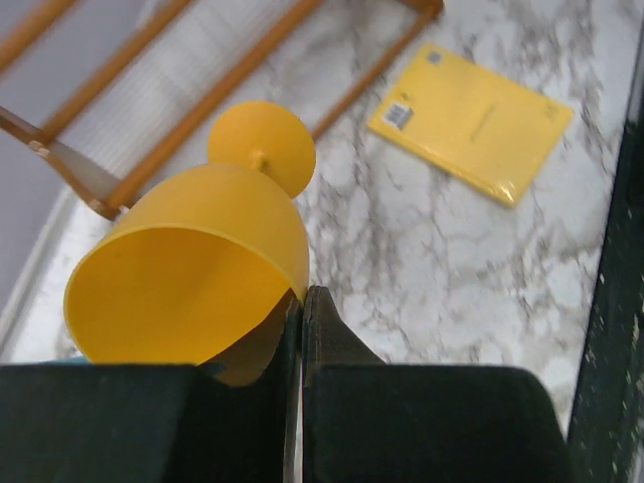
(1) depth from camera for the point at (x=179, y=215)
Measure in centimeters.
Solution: 12.7
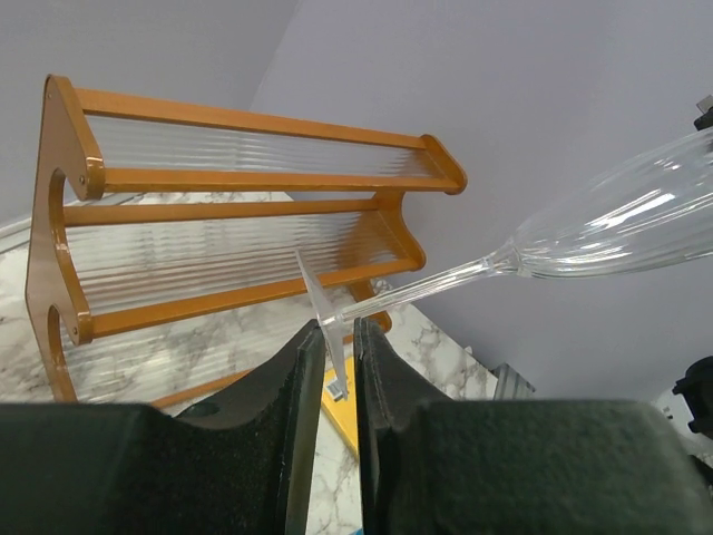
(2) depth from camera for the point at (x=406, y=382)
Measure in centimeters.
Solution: 8.8
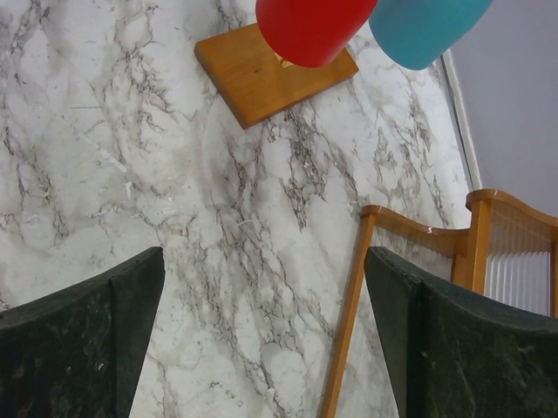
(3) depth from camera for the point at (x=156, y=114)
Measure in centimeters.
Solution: 40.1
